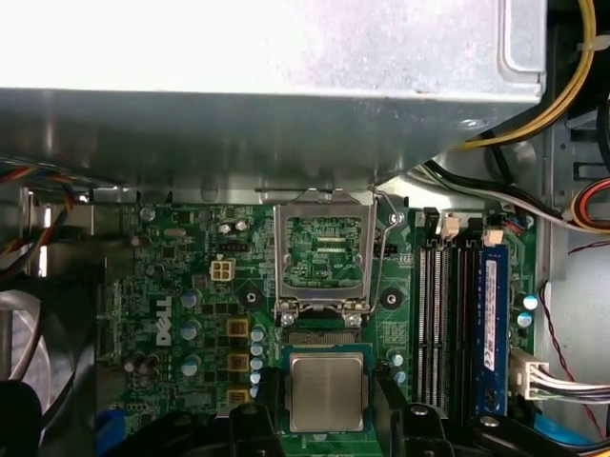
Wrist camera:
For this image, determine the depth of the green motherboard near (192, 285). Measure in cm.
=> 20.1
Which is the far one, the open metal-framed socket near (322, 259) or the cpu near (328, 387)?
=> open metal-framed socket
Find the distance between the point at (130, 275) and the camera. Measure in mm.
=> 197
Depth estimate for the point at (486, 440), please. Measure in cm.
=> 9.9
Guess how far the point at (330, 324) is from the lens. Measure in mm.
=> 203
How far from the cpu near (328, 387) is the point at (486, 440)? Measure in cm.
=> 6.4
